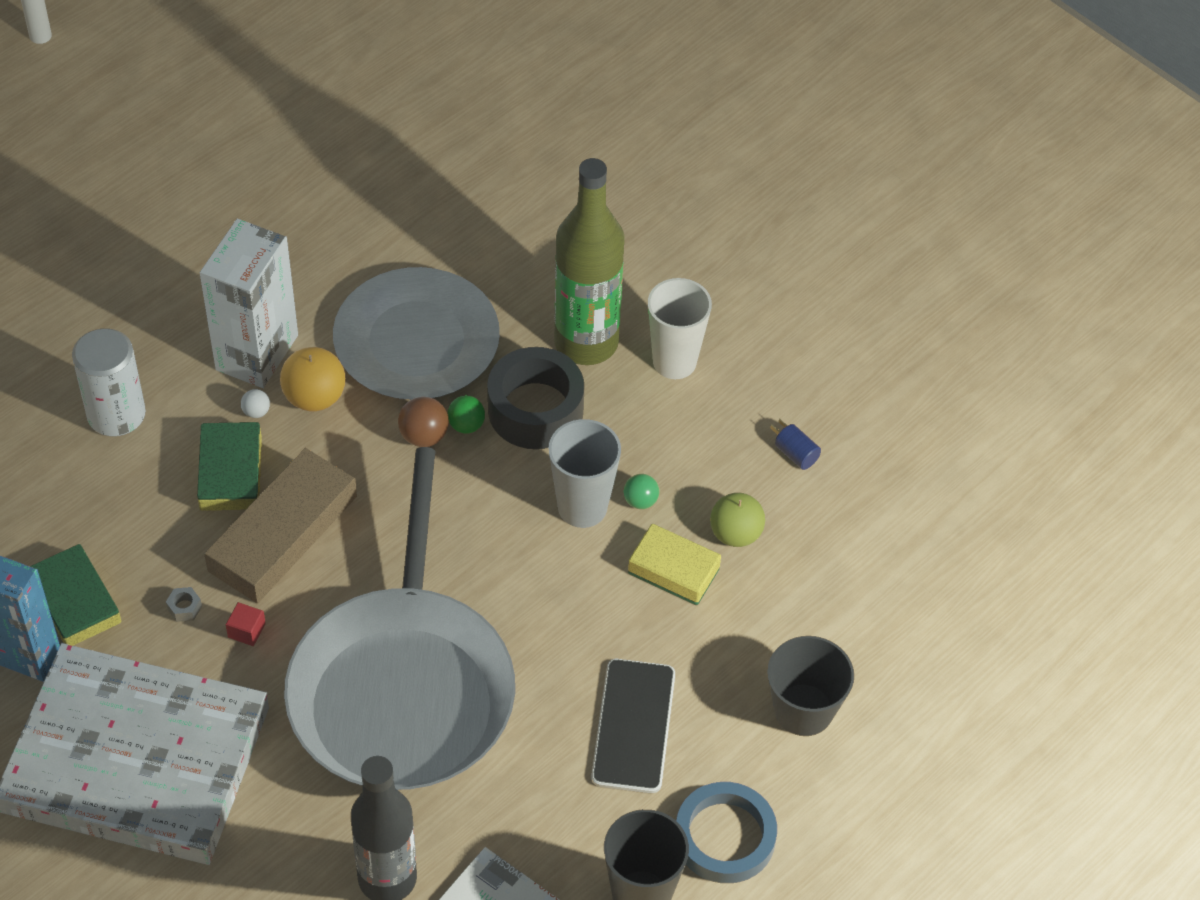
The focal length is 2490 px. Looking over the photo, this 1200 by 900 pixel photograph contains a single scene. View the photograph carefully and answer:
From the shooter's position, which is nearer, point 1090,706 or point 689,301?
point 1090,706

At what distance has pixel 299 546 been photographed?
2.71m

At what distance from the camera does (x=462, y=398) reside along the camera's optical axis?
281.1 centimetres

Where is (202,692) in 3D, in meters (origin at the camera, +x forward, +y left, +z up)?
(2.594, 0.414, -0.252)

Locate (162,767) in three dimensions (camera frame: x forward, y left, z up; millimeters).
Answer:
(2543, 446, -324)

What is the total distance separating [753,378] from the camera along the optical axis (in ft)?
9.48

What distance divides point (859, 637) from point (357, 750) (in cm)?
55.3

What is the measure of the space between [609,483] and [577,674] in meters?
0.21

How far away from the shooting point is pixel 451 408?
2.81 m

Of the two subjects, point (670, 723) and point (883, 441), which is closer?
point (670, 723)

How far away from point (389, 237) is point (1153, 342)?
0.92 metres

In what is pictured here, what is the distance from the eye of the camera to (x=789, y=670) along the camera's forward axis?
2.63m

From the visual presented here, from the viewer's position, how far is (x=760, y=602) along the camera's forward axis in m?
2.72

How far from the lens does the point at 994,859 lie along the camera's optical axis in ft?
8.36

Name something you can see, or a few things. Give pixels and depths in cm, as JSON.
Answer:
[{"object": "cup", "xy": [809, 683], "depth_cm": 265.1}, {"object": "ball", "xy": [423, 421], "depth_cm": 277.8}]

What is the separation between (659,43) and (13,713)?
3.944 ft

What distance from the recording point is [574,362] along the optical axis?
283.5 centimetres
